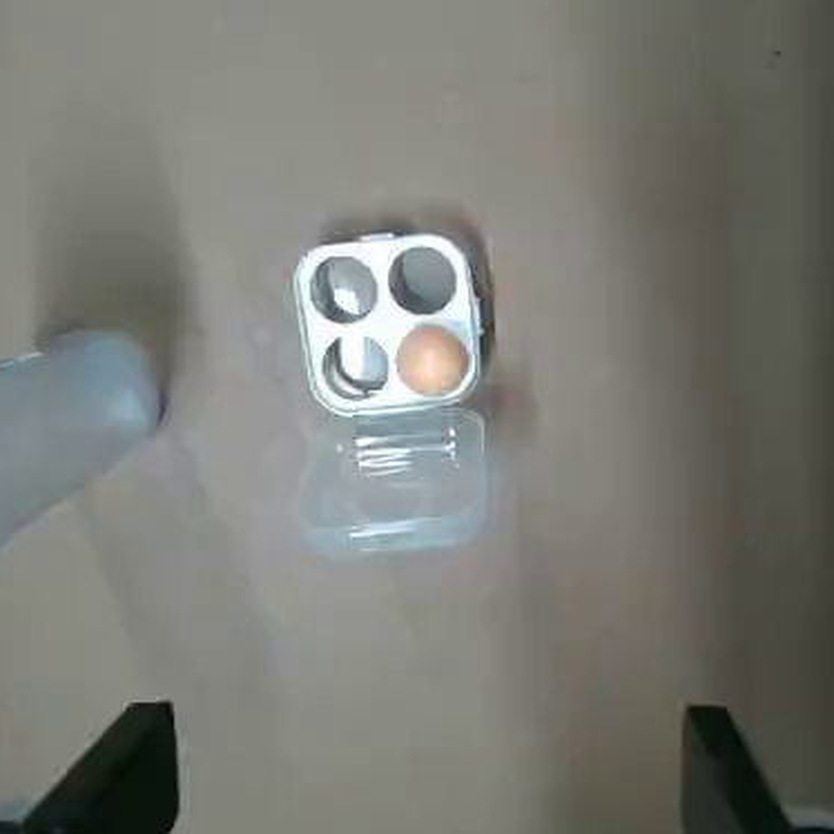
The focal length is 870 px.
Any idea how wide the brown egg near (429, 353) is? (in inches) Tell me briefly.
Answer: A grasp on the brown egg near (429, 353) requires a jaw opening of about 1.6 in.
